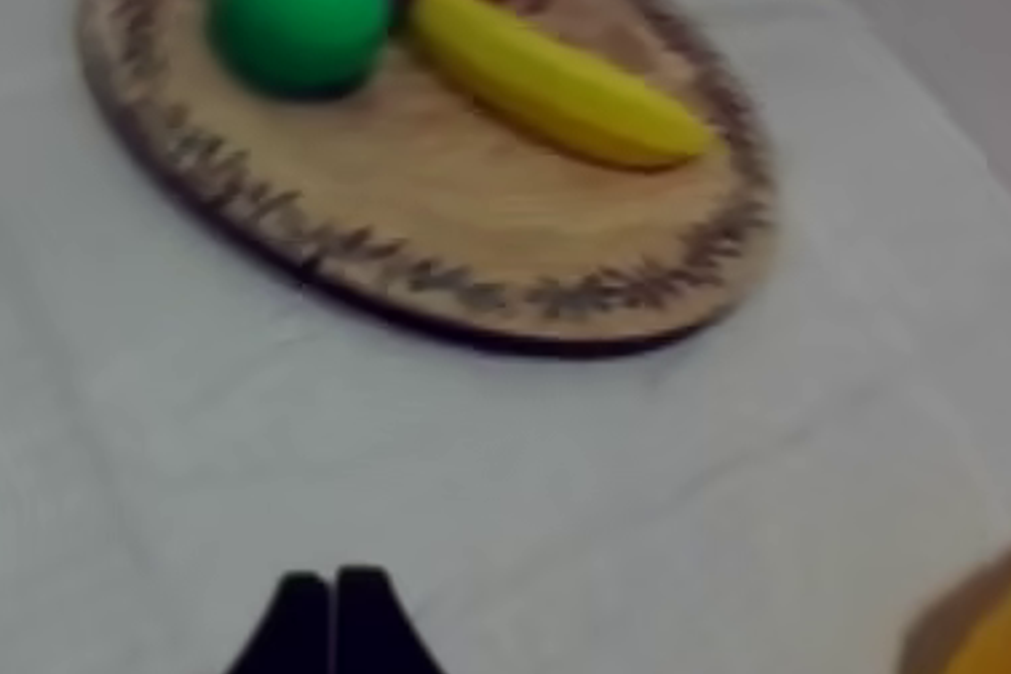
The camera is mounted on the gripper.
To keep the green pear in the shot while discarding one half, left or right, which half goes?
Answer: right
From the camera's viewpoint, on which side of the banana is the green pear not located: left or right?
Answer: right
